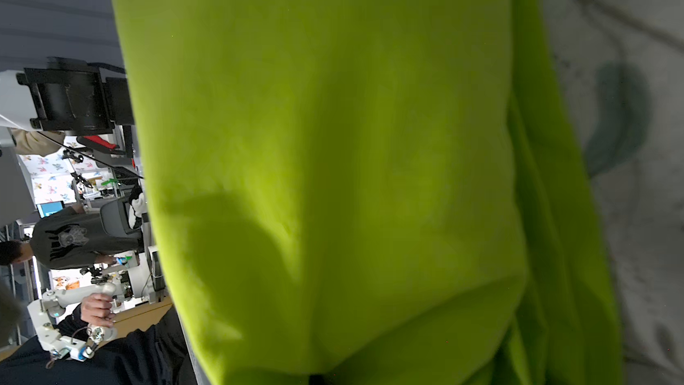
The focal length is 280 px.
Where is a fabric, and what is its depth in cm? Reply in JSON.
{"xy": [378, 233], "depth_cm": 5.9}
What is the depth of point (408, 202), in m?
0.056
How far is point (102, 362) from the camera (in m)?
0.903
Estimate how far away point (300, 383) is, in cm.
7.2
